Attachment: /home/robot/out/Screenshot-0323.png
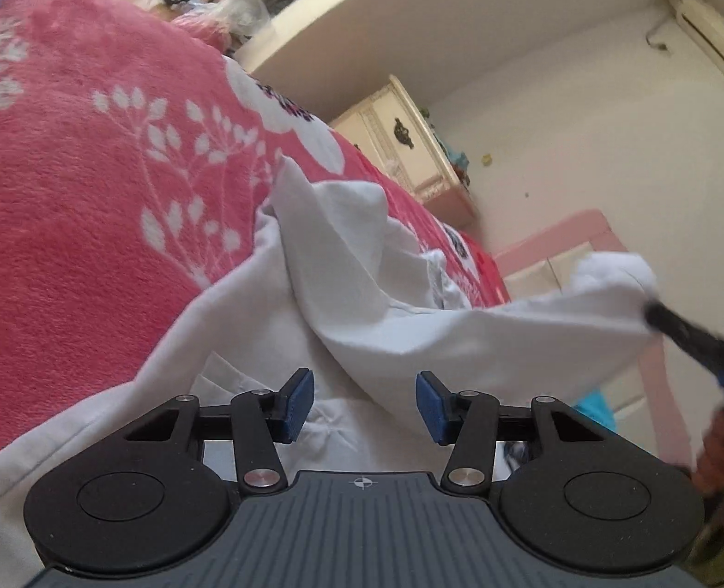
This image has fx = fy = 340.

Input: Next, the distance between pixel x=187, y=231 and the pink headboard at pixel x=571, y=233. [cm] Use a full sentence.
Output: From pixel x=187, y=231 to the pink headboard at pixel x=571, y=233 it is 130.3 cm.
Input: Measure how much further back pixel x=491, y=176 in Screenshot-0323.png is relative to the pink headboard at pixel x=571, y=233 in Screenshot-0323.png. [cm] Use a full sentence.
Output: From the viewpoint, pixel x=491, y=176 in Screenshot-0323.png is farther than the pink headboard at pixel x=571, y=233 in Screenshot-0323.png by approximately 25.0 cm.
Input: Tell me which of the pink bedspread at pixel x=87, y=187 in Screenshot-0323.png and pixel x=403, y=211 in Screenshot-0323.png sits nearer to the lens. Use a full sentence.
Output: The nearer to the camera, of the pink bedspread at pixel x=87, y=187 in Screenshot-0323.png and pixel x=403, y=211 in Screenshot-0323.png, is the pink bedspread at pixel x=87, y=187 in Screenshot-0323.png.
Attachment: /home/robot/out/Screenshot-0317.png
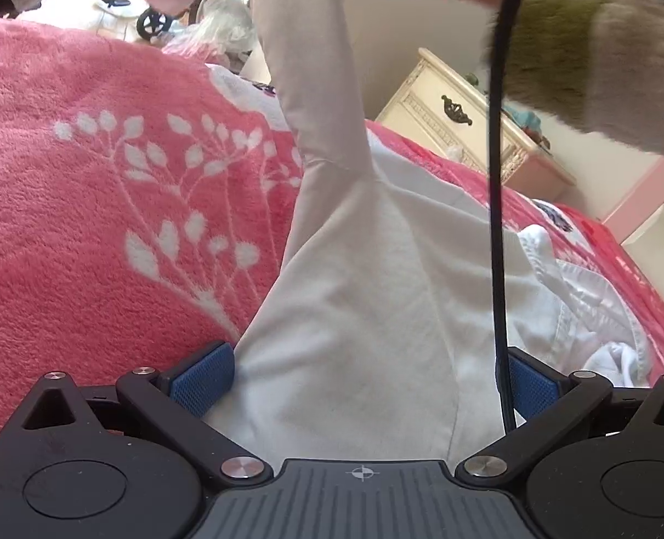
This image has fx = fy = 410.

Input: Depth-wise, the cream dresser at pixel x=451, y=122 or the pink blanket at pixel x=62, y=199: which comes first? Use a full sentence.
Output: Checking the cream dresser at pixel x=451, y=122 against the pink blanket at pixel x=62, y=199, the one with less depth is the pink blanket.
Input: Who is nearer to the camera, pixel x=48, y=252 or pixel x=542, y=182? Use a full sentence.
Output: Measured from the camera, the closer of pixel x=48, y=252 and pixel x=542, y=182 is pixel x=48, y=252.
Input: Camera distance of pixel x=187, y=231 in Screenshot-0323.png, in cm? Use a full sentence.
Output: The distance from the camera to pixel x=187, y=231 in Screenshot-0323.png is 15.4 cm.
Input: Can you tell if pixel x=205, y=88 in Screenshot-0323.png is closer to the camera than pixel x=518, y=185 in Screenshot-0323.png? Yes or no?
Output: Yes.
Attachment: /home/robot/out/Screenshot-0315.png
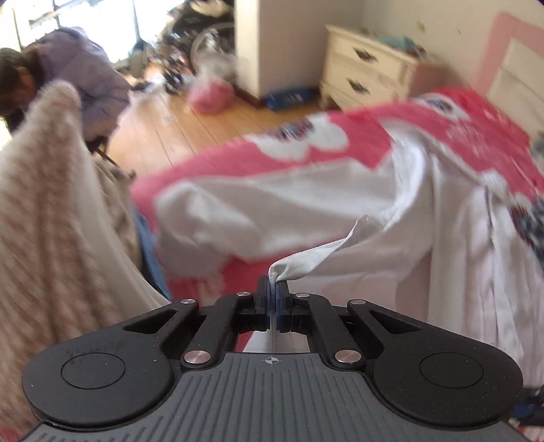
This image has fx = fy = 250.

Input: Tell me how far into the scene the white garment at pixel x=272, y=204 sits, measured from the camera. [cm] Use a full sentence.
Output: Seen from the camera, the white garment at pixel x=272, y=204 lies at a depth of 33.3 cm.
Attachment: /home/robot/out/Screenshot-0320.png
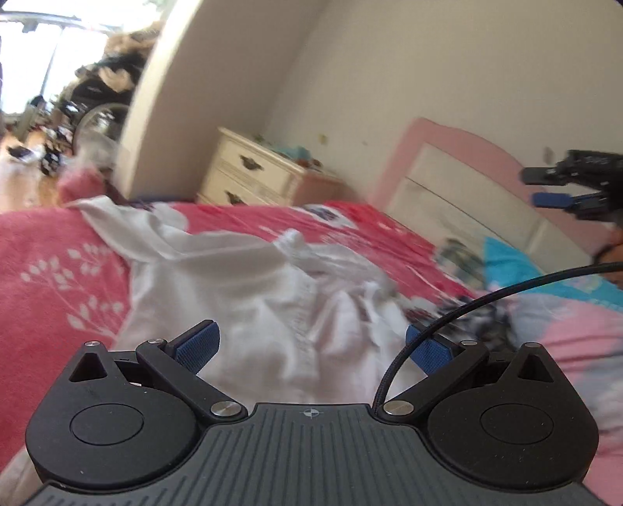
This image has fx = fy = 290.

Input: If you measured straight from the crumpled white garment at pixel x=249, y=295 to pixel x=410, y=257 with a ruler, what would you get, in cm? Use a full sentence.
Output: The real-world distance between the crumpled white garment at pixel x=249, y=295 and pixel x=410, y=257 is approximately 67.2 cm.
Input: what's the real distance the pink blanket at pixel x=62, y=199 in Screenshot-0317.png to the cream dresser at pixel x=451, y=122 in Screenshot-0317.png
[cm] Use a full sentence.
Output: The pink blanket at pixel x=62, y=199 in Screenshot-0317.png and the cream dresser at pixel x=451, y=122 in Screenshot-0317.png sit about 114.4 cm from each other.
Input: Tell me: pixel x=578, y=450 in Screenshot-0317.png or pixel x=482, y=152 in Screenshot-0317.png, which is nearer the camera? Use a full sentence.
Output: Out of pixel x=578, y=450 in Screenshot-0317.png and pixel x=482, y=152 in Screenshot-0317.png, closest to the camera is pixel x=578, y=450 in Screenshot-0317.png.
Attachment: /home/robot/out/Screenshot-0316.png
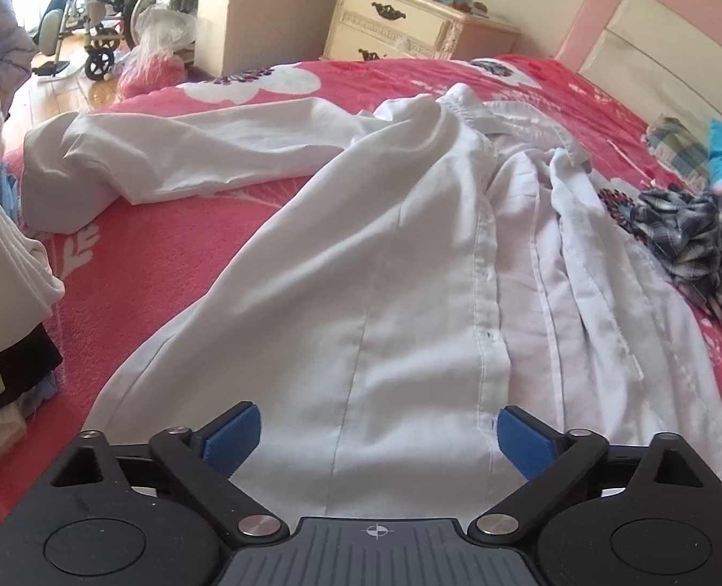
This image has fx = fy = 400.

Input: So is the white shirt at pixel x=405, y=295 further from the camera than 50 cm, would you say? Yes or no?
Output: No.
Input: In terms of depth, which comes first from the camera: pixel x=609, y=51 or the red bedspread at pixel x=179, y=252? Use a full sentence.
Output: Of pixel x=609, y=51 and the red bedspread at pixel x=179, y=252, the lower depth value goes to the red bedspread at pixel x=179, y=252.
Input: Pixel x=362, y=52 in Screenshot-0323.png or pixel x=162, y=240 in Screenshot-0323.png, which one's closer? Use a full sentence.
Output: Of pixel x=162, y=240 in Screenshot-0323.png and pixel x=362, y=52 in Screenshot-0323.png, nearest the camera position is pixel x=162, y=240 in Screenshot-0323.png.
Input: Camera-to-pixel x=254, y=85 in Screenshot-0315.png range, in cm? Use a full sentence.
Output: The distance from the camera to pixel x=254, y=85 in Screenshot-0315.png comes out to 133.1 cm.
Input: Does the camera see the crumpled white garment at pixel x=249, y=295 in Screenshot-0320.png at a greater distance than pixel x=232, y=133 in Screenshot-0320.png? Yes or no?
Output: No.
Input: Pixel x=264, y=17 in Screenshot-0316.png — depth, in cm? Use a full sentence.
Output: The distance from the camera to pixel x=264, y=17 in Screenshot-0316.png is 121.2 cm.
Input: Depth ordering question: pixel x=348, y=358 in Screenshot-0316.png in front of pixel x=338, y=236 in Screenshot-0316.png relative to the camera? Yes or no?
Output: Yes.
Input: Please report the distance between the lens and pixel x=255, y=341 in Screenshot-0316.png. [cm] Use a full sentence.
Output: As far as I can tell, pixel x=255, y=341 in Screenshot-0316.png is 23.5 cm from the camera.
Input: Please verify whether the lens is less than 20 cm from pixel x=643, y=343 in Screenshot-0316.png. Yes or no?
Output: No.
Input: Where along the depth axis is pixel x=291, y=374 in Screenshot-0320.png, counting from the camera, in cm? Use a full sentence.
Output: The distance from the camera to pixel x=291, y=374 in Screenshot-0320.png comes out to 28.1 cm.
